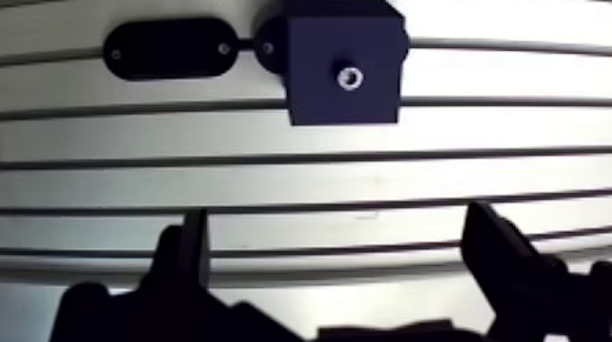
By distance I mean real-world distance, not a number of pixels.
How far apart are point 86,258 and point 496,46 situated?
1.402 ft

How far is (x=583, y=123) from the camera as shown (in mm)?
452

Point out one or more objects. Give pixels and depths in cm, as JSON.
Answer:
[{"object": "low black oval fixture", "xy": [168, 48], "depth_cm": 37.3}]

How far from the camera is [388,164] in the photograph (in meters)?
0.456

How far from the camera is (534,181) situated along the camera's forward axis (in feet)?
1.571

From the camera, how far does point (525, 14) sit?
1.298 ft

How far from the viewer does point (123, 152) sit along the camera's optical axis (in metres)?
0.428

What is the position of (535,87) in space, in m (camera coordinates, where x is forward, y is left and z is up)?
(0.430, -0.203, 0.071)

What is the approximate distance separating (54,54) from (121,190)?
0.135 meters

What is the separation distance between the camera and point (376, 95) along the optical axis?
347mm

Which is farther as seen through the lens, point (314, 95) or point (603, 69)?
point (603, 69)

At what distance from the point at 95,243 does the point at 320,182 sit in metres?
0.220

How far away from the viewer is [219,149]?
43.5 centimetres

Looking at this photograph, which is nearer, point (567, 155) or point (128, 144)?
point (128, 144)

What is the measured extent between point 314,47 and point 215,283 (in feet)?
0.880

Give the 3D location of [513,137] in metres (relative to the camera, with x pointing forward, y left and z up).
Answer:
(0.453, -0.188, 0.029)

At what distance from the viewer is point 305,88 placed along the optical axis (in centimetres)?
34.0

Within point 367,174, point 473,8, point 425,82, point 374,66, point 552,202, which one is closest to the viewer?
point 374,66
